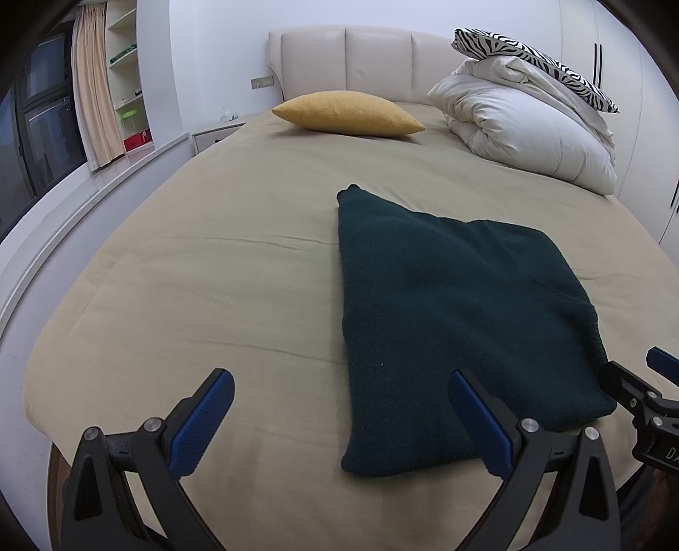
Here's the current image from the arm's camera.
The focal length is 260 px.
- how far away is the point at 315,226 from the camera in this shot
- 27.0 centimetres
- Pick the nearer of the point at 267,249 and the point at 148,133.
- the point at 267,249
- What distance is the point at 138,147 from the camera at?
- 139.0 centimetres
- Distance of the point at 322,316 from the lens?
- 18.8 centimetres
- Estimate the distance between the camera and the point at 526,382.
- 13.7 centimetres
